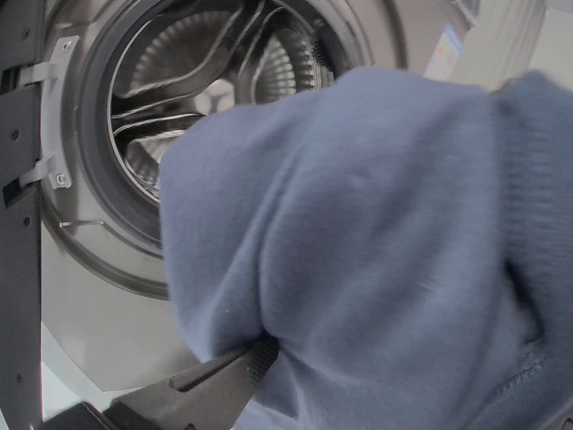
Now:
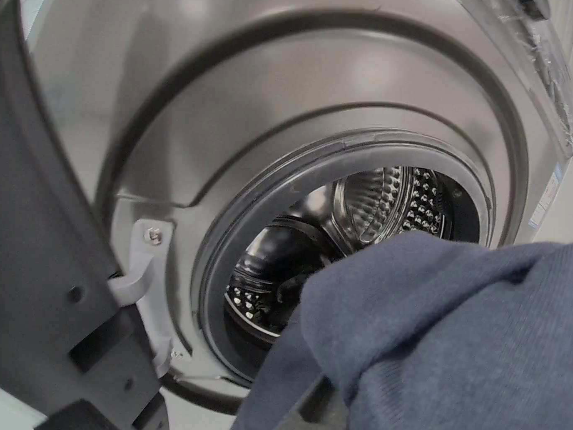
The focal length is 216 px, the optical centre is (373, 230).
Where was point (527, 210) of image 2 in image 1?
[416, 61]
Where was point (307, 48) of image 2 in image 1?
out of view
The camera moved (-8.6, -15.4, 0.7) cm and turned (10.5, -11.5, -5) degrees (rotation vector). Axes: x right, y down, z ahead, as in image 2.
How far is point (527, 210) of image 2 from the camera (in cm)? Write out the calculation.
Match in image 1: (416, 61)
Lens distortion: too large to triangulate
Depth: about 26.8 cm
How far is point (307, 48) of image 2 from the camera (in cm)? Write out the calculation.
Match in image 1: out of view, so can't triangulate
Depth: about 8.3 cm
